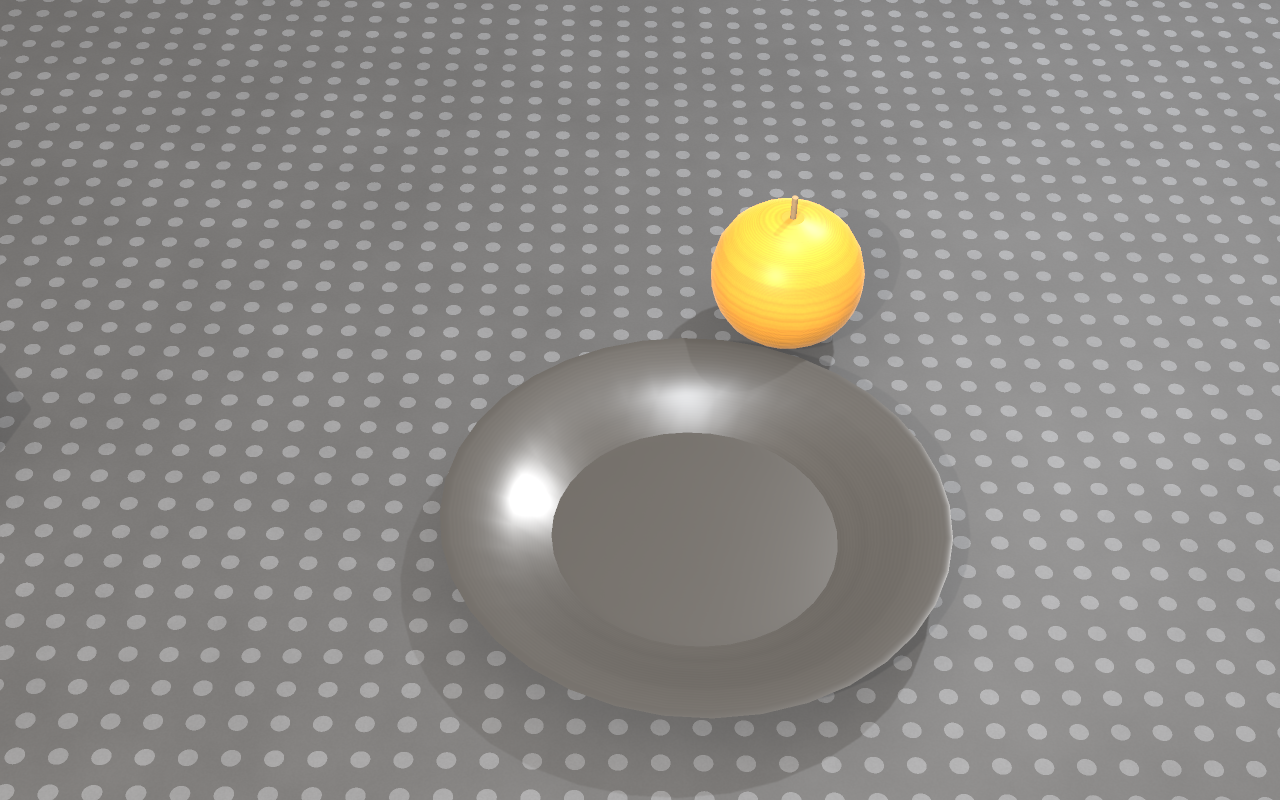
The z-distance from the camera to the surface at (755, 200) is 81.1 centimetres.
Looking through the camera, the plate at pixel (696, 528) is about 66.0 centimetres away.
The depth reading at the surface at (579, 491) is 67.2 centimetres.
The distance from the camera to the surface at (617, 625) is 62.5 centimetres.
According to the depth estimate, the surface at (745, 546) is 65.4 centimetres from the camera.
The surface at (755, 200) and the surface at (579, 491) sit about 20.3 centimetres from each other.
